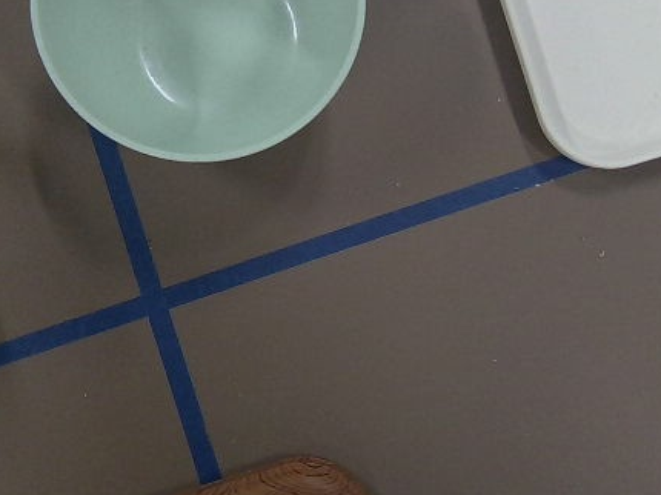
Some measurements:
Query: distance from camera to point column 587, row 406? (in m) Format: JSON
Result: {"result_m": 0.338}
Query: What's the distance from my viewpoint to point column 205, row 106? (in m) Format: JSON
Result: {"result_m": 0.326}
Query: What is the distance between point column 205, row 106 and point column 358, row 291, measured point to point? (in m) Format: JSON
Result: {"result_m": 0.111}
